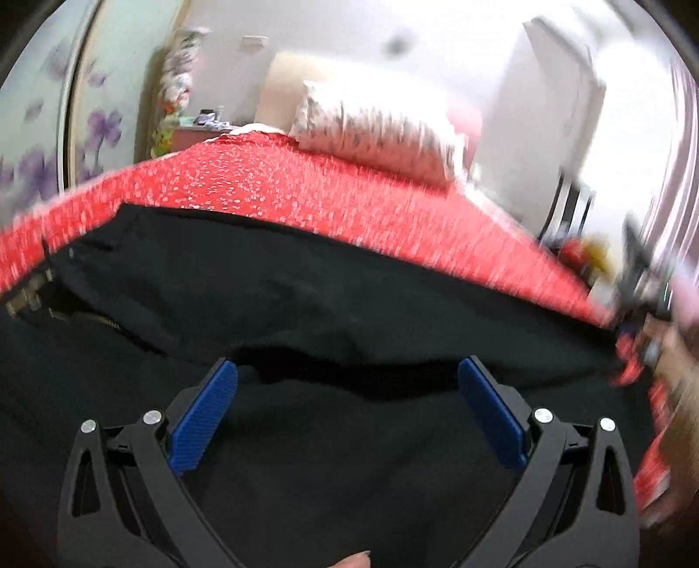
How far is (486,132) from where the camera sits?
5.323 feet

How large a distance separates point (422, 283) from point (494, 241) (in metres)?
0.514

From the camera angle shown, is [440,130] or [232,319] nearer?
[232,319]

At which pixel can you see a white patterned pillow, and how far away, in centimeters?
(375, 131), 99.5 centimeters

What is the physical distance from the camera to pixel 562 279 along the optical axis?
0.672 m

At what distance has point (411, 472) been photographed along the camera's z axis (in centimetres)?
11.6

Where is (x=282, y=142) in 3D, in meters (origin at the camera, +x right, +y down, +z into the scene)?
(-0.313, -0.679, 1.080)

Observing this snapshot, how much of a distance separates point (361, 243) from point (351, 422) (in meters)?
0.319

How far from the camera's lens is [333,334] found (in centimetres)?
17.5

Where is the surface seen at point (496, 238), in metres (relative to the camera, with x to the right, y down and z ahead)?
(0.466, -0.166, 0.763)

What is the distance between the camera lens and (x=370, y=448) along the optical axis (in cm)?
12.3

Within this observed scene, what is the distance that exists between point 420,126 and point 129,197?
3.669ft

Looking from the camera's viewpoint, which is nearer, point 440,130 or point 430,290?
point 430,290

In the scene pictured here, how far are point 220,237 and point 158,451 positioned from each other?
264 millimetres

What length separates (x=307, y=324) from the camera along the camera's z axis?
18.5 centimetres

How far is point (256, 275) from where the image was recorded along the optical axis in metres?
0.229

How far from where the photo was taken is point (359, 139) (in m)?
1.008

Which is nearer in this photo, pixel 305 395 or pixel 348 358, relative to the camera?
pixel 305 395
